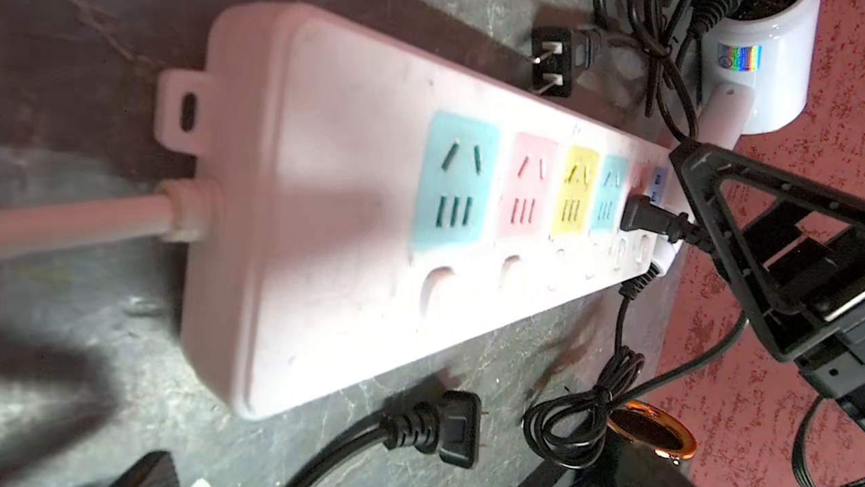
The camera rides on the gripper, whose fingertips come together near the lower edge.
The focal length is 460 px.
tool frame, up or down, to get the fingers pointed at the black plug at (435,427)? Down.
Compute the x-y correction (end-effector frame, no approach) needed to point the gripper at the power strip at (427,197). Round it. Right by 0.01 meters, then up by 0.04 meters.
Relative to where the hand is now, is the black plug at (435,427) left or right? Right.
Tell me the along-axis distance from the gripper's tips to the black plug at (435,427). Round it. 0.06 meters.
